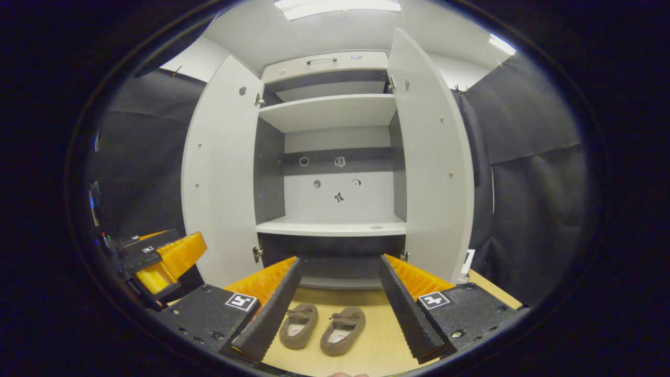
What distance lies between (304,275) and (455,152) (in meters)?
0.540

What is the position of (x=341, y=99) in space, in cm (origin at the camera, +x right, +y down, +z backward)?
(1.8, -34.4, -47.0)

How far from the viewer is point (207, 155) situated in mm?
299

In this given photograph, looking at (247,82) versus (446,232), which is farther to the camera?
(247,82)

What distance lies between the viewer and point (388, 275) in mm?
112

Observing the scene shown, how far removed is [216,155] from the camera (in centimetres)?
32.8

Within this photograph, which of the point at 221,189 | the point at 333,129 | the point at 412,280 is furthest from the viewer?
the point at 333,129

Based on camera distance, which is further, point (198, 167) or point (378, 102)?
point (378, 102)

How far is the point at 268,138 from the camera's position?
59.7 cm

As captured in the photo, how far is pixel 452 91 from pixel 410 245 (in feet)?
4.504

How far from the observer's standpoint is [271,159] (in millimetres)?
626

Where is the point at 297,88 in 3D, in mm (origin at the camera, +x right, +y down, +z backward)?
(-162, -501, -571)

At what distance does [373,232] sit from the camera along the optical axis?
1.368 ft

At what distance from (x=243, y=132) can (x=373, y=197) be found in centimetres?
55.2

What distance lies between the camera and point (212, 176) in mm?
320

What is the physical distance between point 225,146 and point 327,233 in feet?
1.240

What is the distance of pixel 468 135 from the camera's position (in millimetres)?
812

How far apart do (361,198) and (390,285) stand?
58.9 cm

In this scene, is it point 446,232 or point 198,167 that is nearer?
point 446,232

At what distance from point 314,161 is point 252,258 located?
1.661 ft

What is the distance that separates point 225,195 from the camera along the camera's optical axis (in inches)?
14.35

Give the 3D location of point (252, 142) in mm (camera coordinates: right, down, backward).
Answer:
(-275, -185, -481)

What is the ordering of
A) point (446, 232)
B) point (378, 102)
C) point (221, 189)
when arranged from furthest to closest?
point (378, 102) > point (221, 189) > point (446, 232)
